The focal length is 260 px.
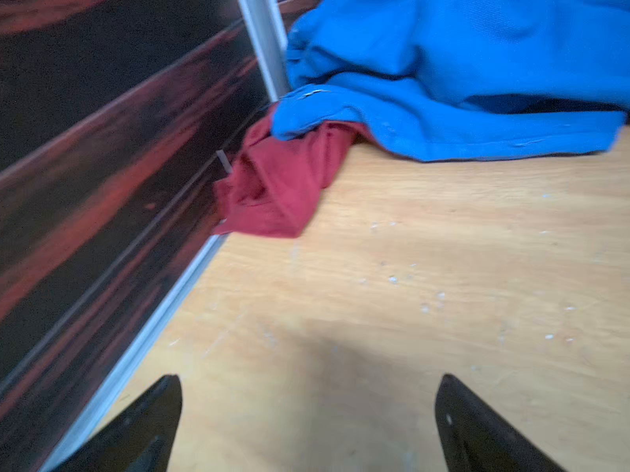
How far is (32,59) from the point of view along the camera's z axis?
7.53 inches

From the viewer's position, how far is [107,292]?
0.823 feet

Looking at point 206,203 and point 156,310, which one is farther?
point 206,203

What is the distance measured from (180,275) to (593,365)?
35.9cm

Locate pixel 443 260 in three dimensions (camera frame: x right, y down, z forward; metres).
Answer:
(0.107, 0.019, 0.230)

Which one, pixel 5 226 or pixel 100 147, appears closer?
pixel 5 226

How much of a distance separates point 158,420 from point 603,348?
0.776 feet

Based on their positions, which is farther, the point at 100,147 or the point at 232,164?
the point at 232,164

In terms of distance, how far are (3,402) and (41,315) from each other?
6.3cm

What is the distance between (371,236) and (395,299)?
68 mm

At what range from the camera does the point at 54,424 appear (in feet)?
0.715

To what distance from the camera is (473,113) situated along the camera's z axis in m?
0.284

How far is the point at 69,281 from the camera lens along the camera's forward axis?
0.733 feet

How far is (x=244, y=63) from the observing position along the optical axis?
0.389 meters

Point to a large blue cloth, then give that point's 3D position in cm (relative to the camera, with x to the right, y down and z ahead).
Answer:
(447, 82), at (13.2, -14.5, 27.5)

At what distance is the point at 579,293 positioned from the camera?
19.1 cm

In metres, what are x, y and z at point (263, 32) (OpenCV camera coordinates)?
(-0.079, -0.289, 0.395)

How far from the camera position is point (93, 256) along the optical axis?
24.0 cm
